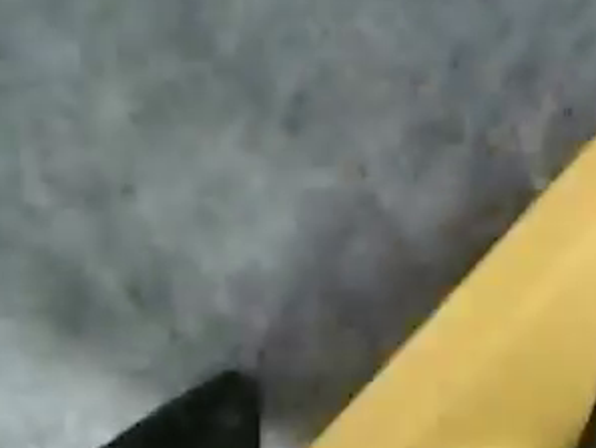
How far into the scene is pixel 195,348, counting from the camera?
11.5 cm.

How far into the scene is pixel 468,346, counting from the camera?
10.1 cm.

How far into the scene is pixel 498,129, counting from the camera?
9.8 cm.

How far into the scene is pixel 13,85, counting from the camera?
9.6 cm.

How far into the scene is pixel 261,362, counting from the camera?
11.6 cm.

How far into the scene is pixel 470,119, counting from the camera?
9.7 cm.

